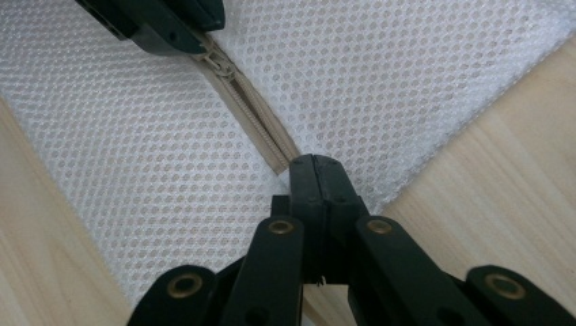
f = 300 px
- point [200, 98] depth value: 120 mm
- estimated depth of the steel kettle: no steel kettle in view
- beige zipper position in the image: [254, 122]
